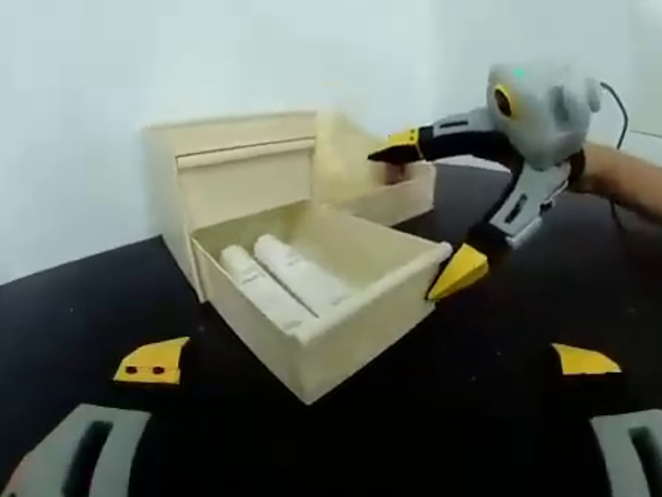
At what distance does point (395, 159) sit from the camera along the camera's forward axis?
0.930 feet

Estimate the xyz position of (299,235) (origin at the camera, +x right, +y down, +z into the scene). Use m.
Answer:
(-0.031, -0.013, 0.305)

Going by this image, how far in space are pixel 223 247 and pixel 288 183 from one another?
8.1 centimetres

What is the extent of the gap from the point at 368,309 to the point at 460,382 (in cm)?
7.2

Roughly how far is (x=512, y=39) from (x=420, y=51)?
9.40 inches

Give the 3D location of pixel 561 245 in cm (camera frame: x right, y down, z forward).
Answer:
(27.4, 0.5, 30.4)

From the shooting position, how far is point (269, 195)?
0.267 metres

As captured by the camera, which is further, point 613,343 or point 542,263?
point 542,263

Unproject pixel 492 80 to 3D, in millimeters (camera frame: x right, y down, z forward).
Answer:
(111, -117, 176)

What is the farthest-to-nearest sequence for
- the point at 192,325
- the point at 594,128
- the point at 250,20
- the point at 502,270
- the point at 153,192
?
the point at 594,128 > the point at 250,20 > the point at 153,192 > the point at 502,270 > the point at 192,325

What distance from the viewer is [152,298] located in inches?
10.00

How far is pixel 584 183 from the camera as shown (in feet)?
0.672

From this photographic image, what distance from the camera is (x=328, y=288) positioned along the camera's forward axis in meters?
0.248

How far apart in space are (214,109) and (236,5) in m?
0.164

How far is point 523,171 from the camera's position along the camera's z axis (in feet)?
0.641

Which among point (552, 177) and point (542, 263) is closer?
point (552, 177)

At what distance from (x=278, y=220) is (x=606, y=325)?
295 mm

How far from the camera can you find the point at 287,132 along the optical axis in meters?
0.255

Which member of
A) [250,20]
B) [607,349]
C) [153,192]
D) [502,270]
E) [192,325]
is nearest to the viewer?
[607,349]

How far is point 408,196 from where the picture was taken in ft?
1.307

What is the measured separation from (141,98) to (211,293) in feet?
0.918

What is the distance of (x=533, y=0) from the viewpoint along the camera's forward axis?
1.433 feet

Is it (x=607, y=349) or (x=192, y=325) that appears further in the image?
(x=192, y=325)
